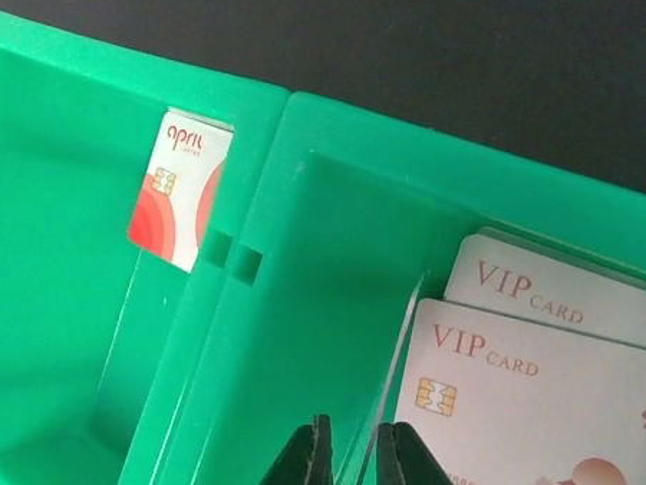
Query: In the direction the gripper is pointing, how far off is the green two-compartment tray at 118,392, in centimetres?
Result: 11.4 centimetres
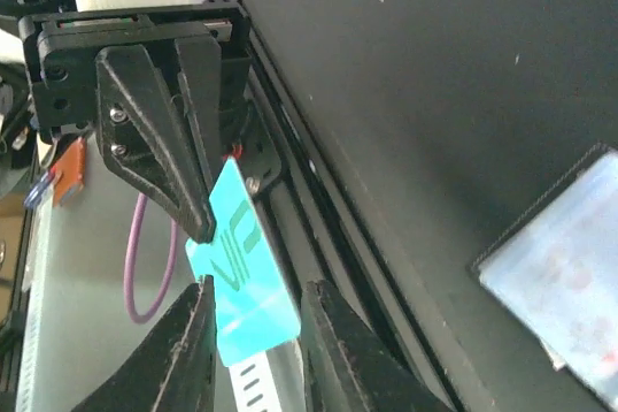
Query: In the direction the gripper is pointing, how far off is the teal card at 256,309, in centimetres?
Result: 2.5 centimetres
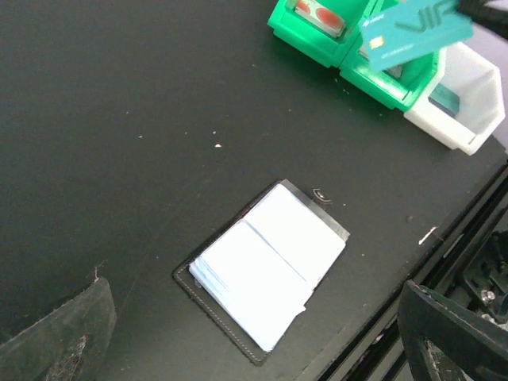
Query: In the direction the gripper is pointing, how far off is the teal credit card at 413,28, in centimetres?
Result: 24.7 centimetres
